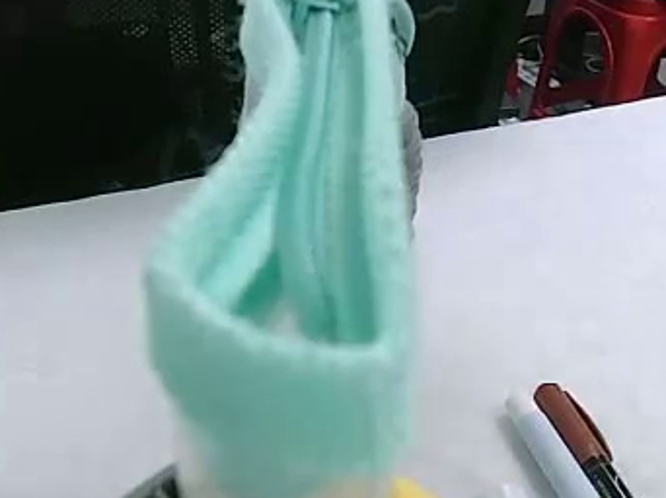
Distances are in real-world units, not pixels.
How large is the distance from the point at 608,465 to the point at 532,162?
22.9 centimetres

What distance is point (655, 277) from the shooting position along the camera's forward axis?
41.6 cm

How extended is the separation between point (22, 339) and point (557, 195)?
28.2 cm

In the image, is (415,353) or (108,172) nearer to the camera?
(415,353)

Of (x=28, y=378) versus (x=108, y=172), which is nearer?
(x=28, y=378)

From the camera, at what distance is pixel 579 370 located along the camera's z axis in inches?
14.33

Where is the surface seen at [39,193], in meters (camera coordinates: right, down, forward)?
(-0.219, -0.041, 0.657)

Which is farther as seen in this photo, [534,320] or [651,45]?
[651,45]

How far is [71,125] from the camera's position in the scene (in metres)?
0.62

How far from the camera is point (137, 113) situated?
2.027 ft

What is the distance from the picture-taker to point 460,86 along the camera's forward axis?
2.347 ft

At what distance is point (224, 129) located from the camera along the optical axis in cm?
63.4

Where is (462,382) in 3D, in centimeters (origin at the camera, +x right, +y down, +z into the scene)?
(5.3, 5.5, 35.8)

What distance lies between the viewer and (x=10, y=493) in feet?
1.02

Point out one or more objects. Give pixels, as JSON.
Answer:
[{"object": "pouch", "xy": [296, 292]}]

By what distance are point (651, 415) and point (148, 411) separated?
0.647ft

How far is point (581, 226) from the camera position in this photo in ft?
1.48

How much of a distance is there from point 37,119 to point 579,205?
372mm
